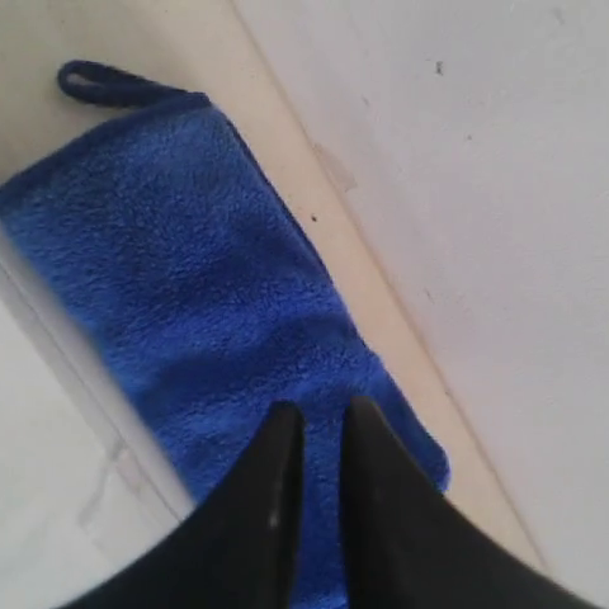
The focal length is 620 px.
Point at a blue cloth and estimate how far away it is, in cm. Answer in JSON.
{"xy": [154, 222], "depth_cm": 14.9}
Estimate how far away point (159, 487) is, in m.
0.18
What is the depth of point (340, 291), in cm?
22.2
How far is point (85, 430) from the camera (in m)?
0.17
